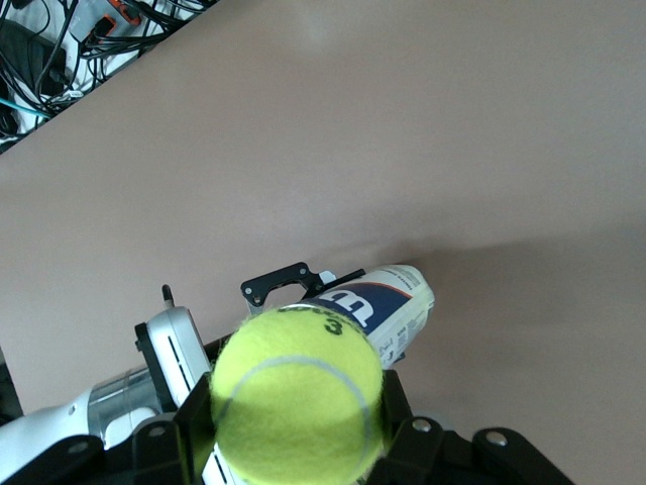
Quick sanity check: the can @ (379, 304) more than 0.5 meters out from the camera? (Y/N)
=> N
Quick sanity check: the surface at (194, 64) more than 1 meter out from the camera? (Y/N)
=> N
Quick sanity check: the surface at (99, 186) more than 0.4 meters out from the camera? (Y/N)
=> Y
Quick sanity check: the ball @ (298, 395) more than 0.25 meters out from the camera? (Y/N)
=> N
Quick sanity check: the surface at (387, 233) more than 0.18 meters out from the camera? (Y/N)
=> Y
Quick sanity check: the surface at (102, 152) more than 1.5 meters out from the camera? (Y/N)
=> N
